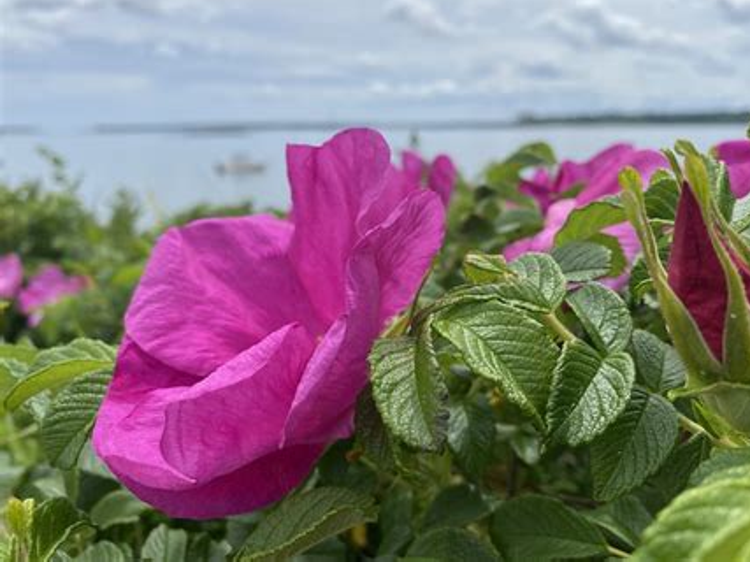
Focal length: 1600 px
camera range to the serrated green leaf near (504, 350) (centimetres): 28.2
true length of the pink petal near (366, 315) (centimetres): 5.4
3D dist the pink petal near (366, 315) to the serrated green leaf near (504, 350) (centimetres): 3.5
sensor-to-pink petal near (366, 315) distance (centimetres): 30.6
